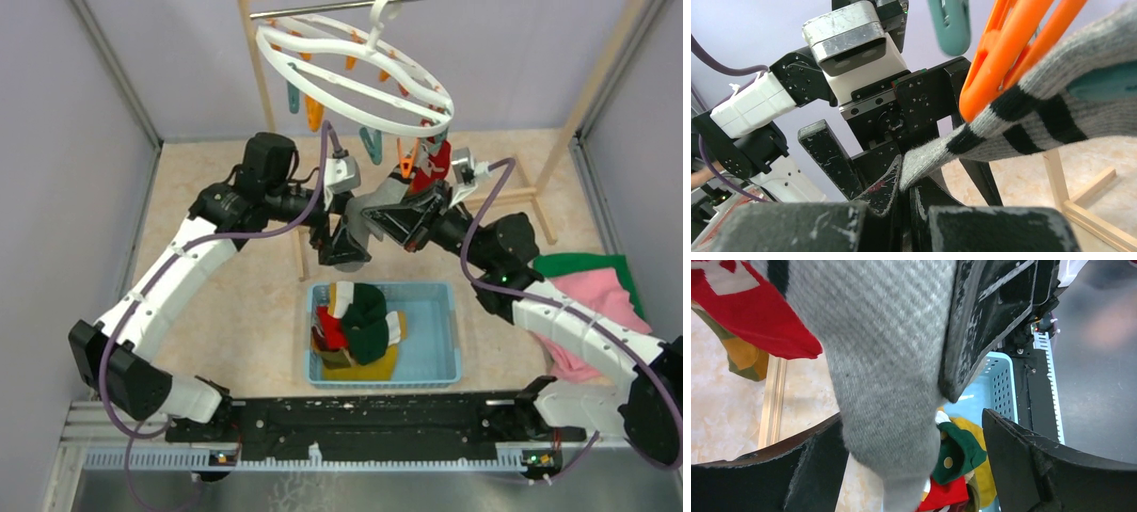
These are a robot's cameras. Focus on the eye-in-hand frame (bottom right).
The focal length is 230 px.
The Euclidean distance from the gripper fingertips to the grey sock at [891, 365] is 0.083 m.
